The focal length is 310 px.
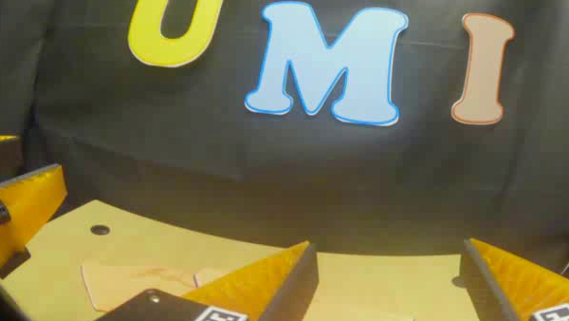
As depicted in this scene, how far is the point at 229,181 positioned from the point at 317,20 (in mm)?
466

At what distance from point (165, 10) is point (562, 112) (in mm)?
1095

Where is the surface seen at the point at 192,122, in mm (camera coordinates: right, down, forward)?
(-226, -93, 706)

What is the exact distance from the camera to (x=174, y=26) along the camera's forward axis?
70.3cm

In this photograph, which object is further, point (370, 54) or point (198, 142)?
point (198, 142)

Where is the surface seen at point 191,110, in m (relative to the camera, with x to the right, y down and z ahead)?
(-0.231, -0.122, 0.704)

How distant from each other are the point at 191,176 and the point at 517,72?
2.798ft

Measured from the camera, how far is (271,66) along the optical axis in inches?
25.98

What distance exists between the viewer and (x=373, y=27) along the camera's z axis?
60.5 cm

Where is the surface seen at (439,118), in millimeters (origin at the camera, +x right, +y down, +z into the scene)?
(343, -103, 606)

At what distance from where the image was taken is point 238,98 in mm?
683

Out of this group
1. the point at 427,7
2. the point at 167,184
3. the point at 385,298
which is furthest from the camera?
the point at 167,184

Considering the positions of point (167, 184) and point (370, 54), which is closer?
point (370, 54)

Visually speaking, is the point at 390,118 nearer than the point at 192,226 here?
Yes

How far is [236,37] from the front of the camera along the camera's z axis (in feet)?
2.208

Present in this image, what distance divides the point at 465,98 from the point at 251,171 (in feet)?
1.713

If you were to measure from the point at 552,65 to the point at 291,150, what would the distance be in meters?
0.701

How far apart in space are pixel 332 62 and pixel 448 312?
2.065ft

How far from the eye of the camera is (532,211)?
573 millimetres

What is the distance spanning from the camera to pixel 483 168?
610 millimetres

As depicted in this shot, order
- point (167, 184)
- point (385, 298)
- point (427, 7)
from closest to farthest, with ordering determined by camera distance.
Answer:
point (385, 298) → point (427, 7) → point (167, 184)

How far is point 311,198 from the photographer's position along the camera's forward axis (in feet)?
2.236

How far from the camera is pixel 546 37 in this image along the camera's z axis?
0.501 meters
